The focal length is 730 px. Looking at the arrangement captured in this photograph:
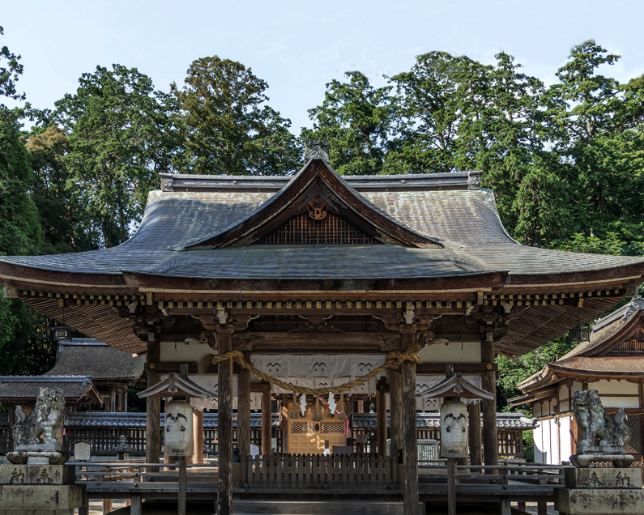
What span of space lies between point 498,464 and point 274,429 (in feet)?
44.3

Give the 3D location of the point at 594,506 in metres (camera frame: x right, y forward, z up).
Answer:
(3.82, 10.32, -3.50)

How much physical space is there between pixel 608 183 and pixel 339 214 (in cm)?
2704

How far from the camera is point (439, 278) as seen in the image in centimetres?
1041

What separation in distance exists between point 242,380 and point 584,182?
29237mm

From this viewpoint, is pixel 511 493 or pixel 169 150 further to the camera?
pixel 169 150

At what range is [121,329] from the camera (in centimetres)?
1538

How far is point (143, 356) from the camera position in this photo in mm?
26961

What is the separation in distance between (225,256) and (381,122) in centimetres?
3205

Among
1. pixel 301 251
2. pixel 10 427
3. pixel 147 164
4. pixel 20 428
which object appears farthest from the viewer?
pixel 147 164

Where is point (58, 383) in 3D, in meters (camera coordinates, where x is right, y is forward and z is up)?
(-8.80, 24.43, -4.21)

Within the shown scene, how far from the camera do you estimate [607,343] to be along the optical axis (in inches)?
921

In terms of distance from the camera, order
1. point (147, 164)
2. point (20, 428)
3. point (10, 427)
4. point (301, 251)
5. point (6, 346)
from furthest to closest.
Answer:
1. point (147, 164)
2. point (6, 346)
3. point (10, 427)
4. point (301, 251)
5. point (20, 428)

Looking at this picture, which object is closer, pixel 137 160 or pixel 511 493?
pixel 511 493

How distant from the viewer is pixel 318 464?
467 inches

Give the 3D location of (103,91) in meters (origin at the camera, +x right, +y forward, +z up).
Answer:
(-13.05, 43.65, 9.93)

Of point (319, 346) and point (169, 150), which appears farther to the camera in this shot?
point (169, 150)

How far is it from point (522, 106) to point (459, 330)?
28614 millimetres

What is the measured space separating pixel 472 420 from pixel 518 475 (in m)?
1.43

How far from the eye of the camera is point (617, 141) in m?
37.6

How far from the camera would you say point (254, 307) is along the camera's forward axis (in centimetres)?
1093

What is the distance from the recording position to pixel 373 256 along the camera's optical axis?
42.5ft

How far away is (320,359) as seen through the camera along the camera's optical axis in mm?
12488
